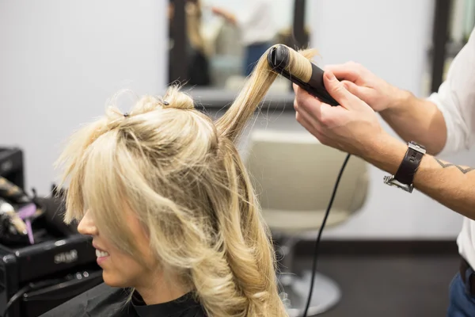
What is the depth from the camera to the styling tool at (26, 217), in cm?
149.6
